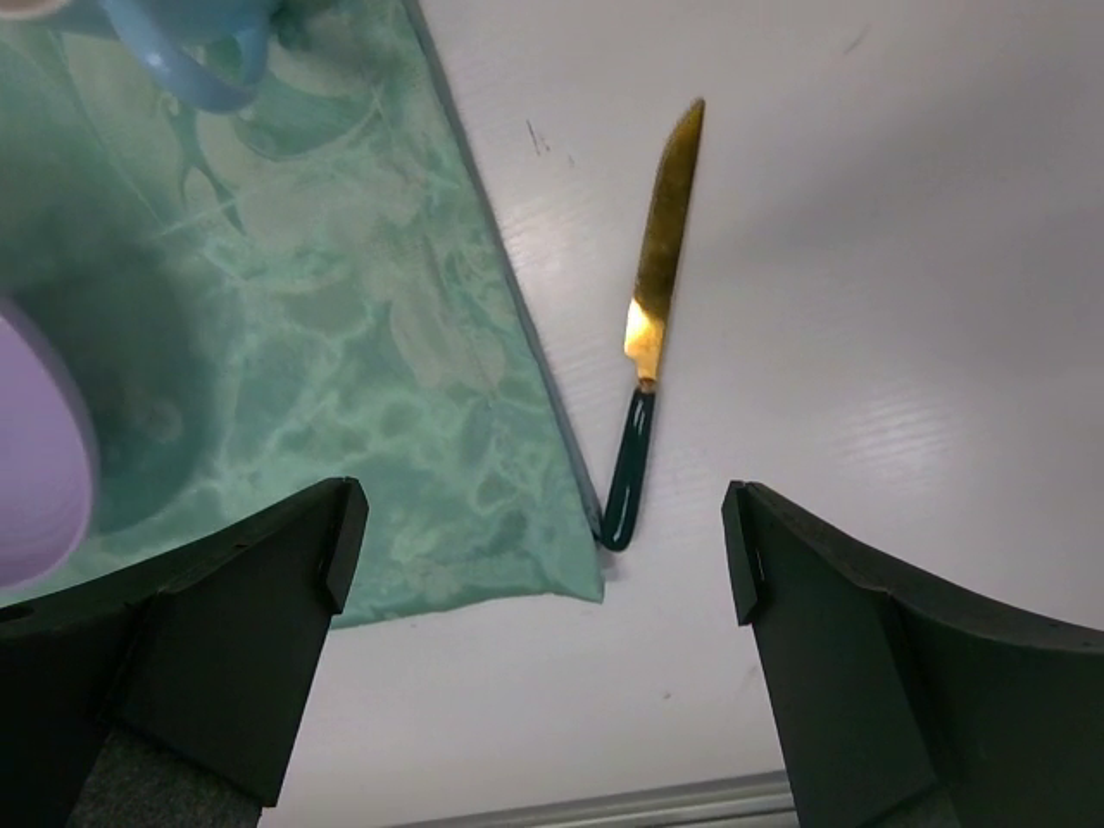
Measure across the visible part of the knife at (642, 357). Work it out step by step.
Real span: about 19.1 cm
Edges: (611, 548), (682, 118)
Span in pixels = sqrt((682 - 611)^2 + (548 - 118)^2) = 436 px
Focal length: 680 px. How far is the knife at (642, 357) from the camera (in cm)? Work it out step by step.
Depth = focal length * real span / span in pixels = 680 * 19.1 / 436 = 29.8 cm
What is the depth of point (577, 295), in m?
0.292
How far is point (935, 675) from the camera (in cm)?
6.9
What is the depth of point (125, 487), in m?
0.375
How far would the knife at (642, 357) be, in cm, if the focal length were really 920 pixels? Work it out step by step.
Depth = focal length * real span / span in pixels = 920 * 19.1 / 436 = 40.3 cm
